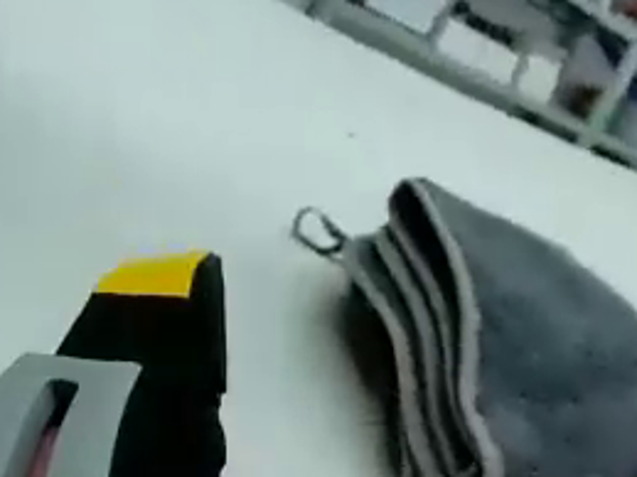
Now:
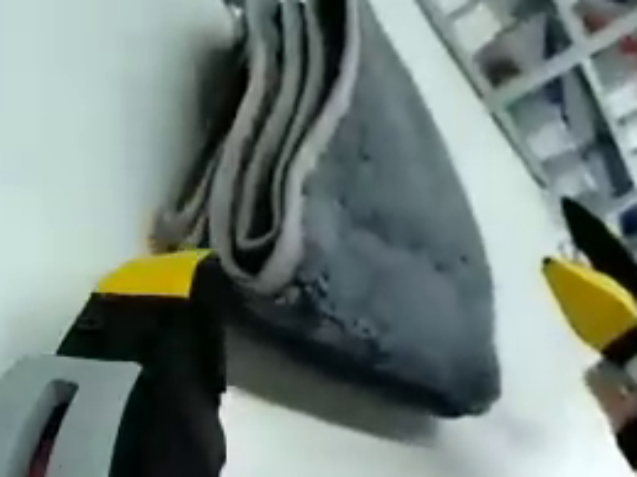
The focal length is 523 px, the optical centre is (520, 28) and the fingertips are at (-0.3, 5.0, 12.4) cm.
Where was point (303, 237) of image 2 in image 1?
[499, 449]
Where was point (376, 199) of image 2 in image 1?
[548, 372]
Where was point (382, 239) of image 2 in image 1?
[571, 401]
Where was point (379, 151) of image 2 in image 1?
[528, 331]
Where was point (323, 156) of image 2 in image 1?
[481, 372]
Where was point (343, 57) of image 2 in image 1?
[452, 272]
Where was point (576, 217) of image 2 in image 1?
out of view
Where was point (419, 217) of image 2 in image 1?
[588, 358]
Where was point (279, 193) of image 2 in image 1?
[462, 423]
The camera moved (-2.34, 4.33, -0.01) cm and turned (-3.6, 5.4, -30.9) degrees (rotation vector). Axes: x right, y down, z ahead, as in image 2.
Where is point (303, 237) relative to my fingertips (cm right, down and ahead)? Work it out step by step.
Match in image 1: (499, 449)
Lens distortion: too large to triangulate
Estimated depth ≈ 13.0 cm
Right of the camera ≈ -6.1 cm
Down from the camera ≈ 5.9 cm
From the fingertips = (right, down, depth) − fingertips = (-6.1, 5.9, 13.0) − (-0.3, 5.0, 12.4) = (-5.8, 0.9, 0.6) cm
Between the fingers? no
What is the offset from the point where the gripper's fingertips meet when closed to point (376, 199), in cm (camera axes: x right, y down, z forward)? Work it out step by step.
Match in image 1: (548, 372)
Lens distortion: too large to triangulate
Estimated depth ≈ 18.3 cm
Right of the camera ≈ -5.4 cm
Down from the camera ≈ 6.4 cm
From the fingertips = (right, down, depth) − fingertips = (-5.4, 6.4, 18.3) − (-0.3, 5.0, 12.4) = (-5.1, 1.4, 5.9) cm
Between the fingers? no
